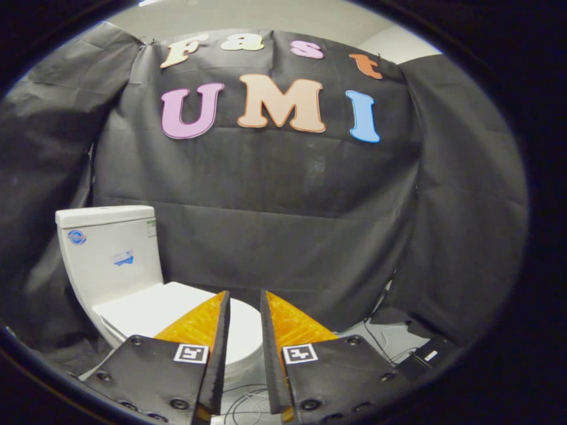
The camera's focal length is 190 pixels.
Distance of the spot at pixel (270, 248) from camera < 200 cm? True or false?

true

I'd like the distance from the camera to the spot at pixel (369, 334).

roughly 72.5 cm

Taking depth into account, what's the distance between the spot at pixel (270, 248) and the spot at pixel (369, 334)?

roughly 75.0 cm

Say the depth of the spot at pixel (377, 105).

roughly 68.5 cm

